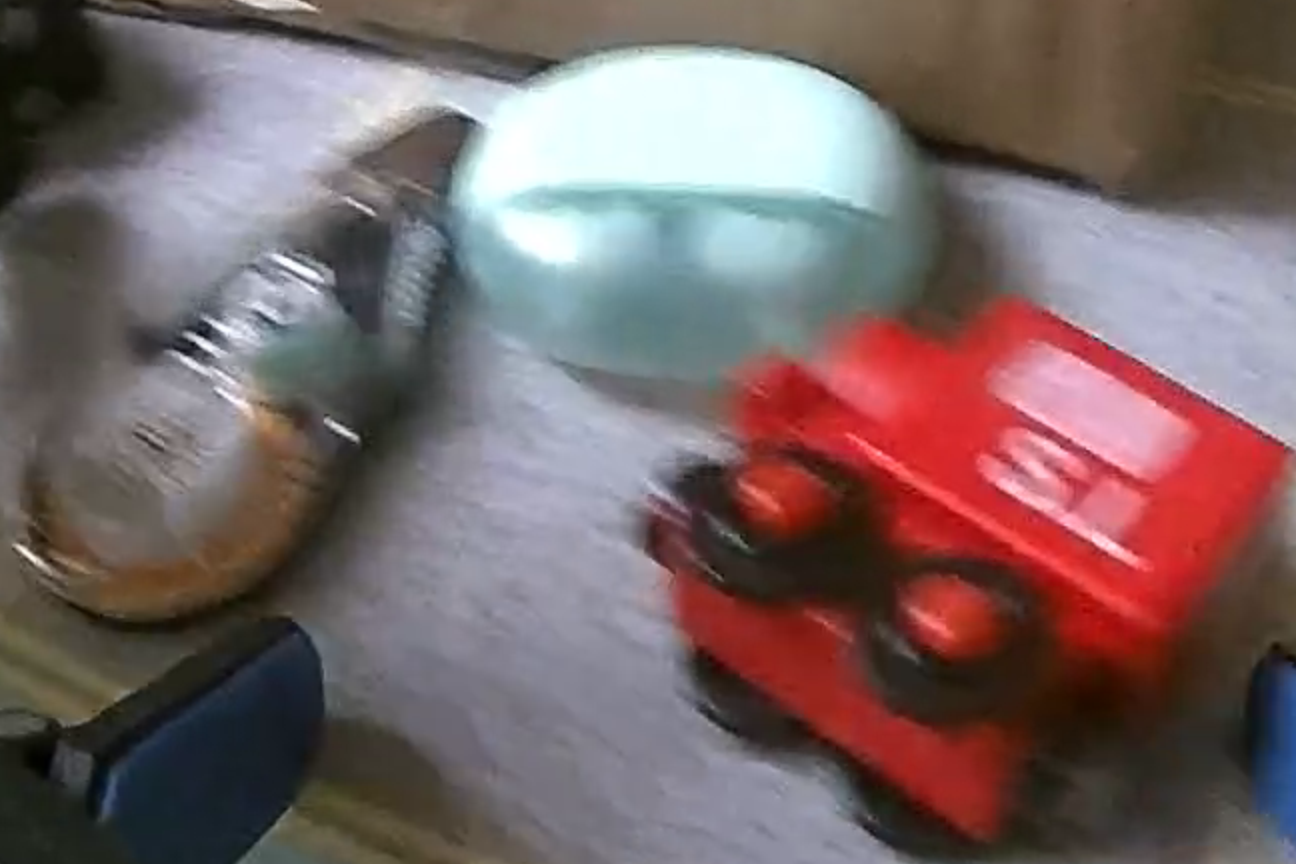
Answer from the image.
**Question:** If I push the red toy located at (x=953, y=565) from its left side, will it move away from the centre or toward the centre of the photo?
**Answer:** away from the centre

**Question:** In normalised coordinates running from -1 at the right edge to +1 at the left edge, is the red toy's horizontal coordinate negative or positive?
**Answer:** negative

